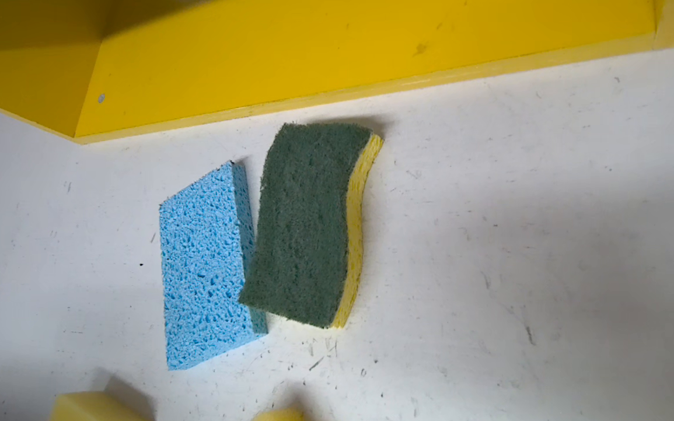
the spot at pixel (x=277, y=194) distance from viewpoint = 0.252 m
the spot at pixel (x=294, y=70) z-depth = 0.293 m
the spot at pixel (x=608, y=238) distance from lens = 0.161 m
measured depth of the spot at pixel (x=286, y=367) = 0.241 m
sensor-to-spot at pixel (x=494, y=171) distance = 0.201 m
the spot at pixel (x=665, y=67) depth from viewpoint = 0.167 m
depth at the spot at pixel (x=494, y=251) = 0.189 m
